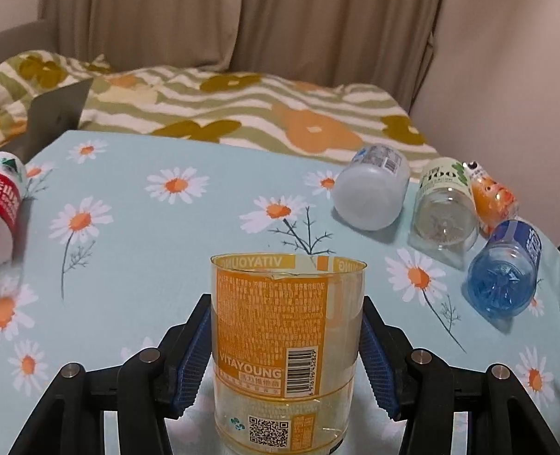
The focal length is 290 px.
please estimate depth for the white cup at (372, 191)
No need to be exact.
Around 9 inches.
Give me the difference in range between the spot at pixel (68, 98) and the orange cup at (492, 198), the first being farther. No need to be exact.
Just about 12 inches.
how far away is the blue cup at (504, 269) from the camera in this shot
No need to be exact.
Roughly 7 inches from the viewpoint.
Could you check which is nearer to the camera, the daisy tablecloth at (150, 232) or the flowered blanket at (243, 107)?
The daisy tablecloth, by the look of it.
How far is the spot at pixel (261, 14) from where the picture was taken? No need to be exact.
About 44 inches.
